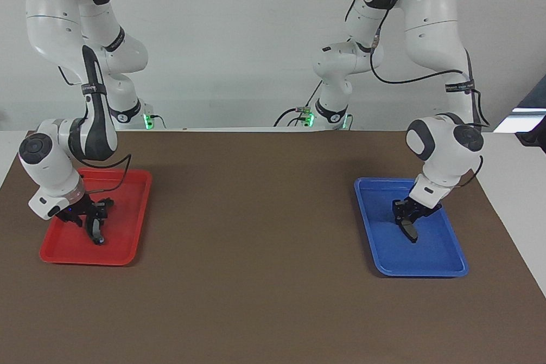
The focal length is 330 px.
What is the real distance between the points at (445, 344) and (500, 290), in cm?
25.0
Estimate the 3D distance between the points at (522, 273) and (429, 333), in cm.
37.0
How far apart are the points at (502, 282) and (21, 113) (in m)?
2.294
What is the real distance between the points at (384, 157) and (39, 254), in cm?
114.7
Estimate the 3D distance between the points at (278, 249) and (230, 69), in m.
1.137
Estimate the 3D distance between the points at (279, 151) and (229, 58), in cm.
74.6
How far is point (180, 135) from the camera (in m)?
1.237
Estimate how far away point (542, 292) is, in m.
0.913
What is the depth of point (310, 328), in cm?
84.0
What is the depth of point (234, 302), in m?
0.875
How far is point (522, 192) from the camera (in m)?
1.118
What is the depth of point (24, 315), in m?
0.841
